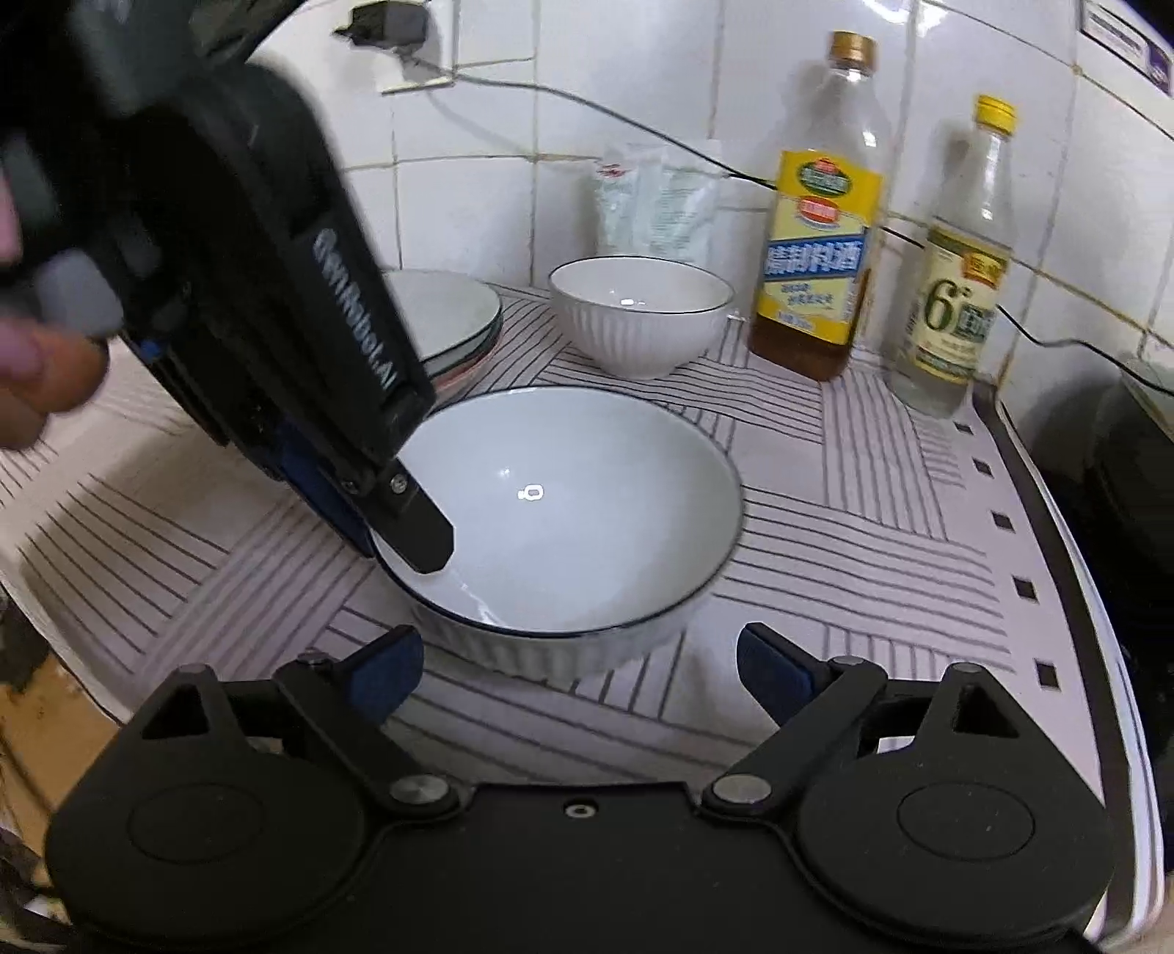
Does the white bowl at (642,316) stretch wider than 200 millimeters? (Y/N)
N.
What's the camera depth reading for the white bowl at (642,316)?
286 millimeters.
